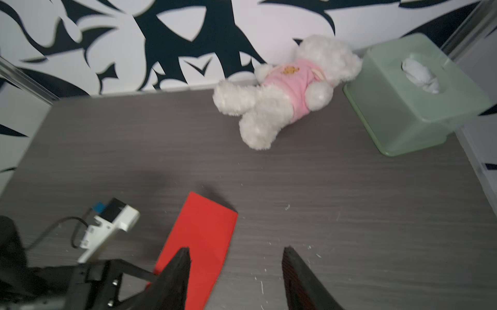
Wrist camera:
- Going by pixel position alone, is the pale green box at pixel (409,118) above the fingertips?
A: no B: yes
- B
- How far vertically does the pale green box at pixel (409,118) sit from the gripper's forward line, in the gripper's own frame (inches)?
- up 0.4 inches
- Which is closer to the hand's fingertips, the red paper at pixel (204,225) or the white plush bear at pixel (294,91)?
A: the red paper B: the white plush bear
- A
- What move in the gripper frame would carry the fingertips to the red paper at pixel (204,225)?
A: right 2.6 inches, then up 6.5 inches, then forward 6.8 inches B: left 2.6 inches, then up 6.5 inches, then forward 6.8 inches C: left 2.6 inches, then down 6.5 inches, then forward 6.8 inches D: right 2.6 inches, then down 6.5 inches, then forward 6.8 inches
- C
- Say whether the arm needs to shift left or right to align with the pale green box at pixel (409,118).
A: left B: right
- B
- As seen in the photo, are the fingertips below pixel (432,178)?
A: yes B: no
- A
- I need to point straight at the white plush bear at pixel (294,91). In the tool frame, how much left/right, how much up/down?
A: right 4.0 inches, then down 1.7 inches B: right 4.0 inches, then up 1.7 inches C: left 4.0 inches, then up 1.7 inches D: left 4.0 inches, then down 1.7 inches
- B
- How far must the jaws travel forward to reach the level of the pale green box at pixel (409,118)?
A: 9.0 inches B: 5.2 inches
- A
